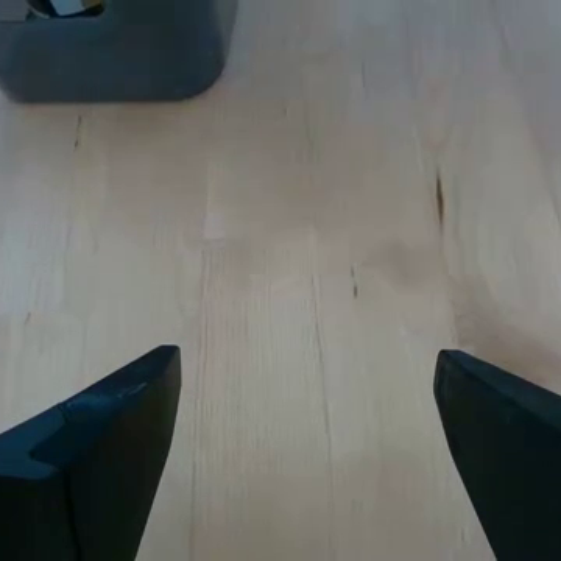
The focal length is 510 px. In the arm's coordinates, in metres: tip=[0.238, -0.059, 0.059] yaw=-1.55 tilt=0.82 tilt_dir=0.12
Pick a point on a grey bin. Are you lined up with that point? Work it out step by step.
Grey bin: pixel (144, 52)
Spot straight below the gripper: (307, 434)
Error right in the picture ≈ -0.061 m
Error up in the picture ≈ 0.153 m
Picture right, in the arm's axes = (cos(yaw), sin(yaw)) = (cos(-1.55), sin(-1.55)) = (0.021, -1.000)
Picture up, in the arm's axes = (-sin(yaw), cos(yaw)) = (1.000, 0.021)
Move = error right · picture right + error up · picture up = -0.061 · (0.021, -1.000) + 0.153 · (1.000, 0.021) = (0.152, 0.064) m
Goal = tip + move = (0.238, -0.059) + (0.152, 0.064) = (0.390, 0.005) m
Distance to move = √(0.152² + 0.064²) = 0.165 m
Lined up (within 0.02 m)? 0.165 ≥ 0.02, so no
